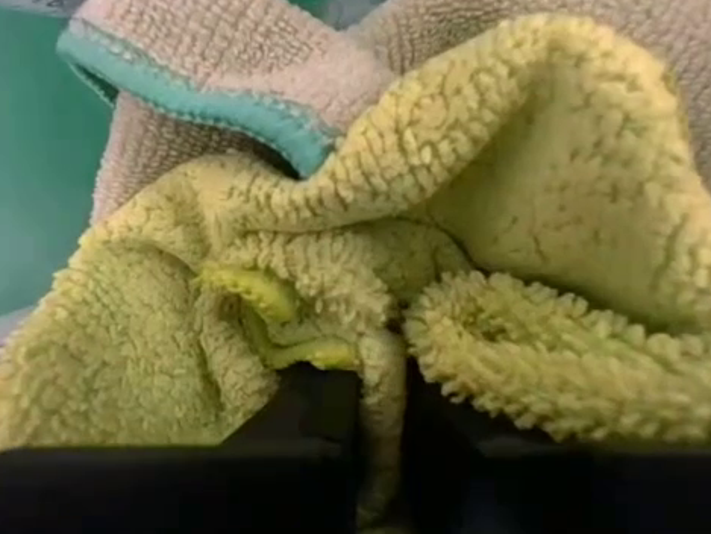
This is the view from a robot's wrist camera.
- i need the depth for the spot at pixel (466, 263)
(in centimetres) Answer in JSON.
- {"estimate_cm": 8.5}
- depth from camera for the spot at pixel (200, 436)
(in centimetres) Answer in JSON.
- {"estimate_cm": 8.3}
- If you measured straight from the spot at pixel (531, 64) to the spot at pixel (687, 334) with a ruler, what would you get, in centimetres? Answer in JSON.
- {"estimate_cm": 4.0}
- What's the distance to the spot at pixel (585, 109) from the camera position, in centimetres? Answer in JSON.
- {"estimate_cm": 6.5}
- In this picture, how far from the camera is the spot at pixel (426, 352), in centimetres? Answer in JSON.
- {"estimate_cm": 7.5}
